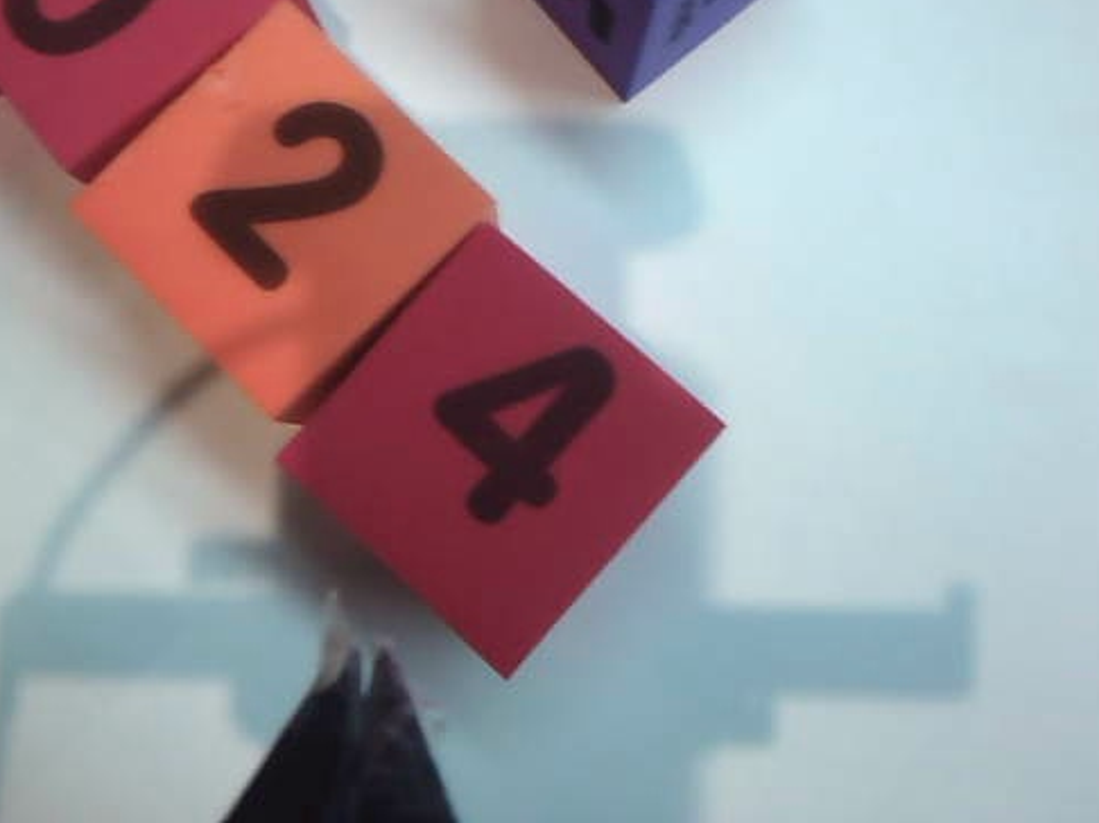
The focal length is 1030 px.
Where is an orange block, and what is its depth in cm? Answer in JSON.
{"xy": [281, 206], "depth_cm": 16.7}
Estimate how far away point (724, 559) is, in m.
0.20
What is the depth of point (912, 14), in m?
0.22
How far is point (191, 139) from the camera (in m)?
0.17
